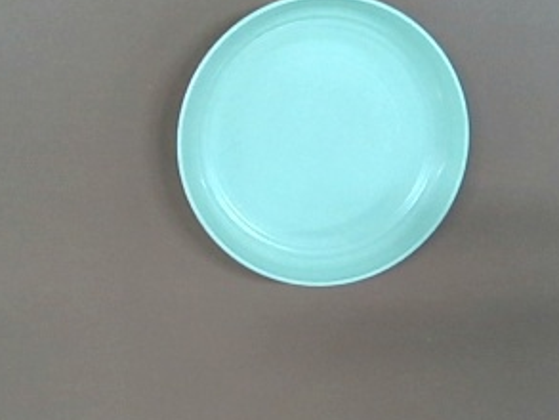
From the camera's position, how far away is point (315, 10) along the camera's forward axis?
19.36 inches

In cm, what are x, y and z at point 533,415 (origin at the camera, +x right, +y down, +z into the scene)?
(20.2, 16.4, 58.9)

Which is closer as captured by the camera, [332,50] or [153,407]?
[332,50]

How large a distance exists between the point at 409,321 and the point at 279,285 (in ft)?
0.340

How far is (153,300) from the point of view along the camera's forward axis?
0.539m

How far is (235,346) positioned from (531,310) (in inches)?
8.97

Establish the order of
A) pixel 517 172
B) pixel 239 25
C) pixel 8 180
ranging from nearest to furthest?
1. pixel 239 25
2. pixel 8 180
3. pixel 517 172

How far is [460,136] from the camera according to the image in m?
0.512

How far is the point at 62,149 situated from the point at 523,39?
0.331m

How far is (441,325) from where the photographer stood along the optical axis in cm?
56.5

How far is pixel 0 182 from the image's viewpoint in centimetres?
50.9

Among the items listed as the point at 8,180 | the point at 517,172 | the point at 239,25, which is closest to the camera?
the point at 239,25

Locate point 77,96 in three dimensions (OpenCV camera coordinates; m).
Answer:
(-0.138, -0.077, 0.502)

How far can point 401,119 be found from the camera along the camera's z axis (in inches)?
20.51

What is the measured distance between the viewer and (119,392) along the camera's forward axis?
553 mm

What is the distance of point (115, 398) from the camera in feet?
1.816

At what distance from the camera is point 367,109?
51.8 cm

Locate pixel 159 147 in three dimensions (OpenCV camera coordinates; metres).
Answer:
(-0.084, -0.043, 0.515)

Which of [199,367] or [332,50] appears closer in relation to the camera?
[332,50]

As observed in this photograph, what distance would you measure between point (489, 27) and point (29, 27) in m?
0.313

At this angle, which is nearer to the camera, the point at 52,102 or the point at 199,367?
the point at 52,102

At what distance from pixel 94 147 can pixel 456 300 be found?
11.41 inches

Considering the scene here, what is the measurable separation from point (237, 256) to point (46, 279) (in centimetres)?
14.1
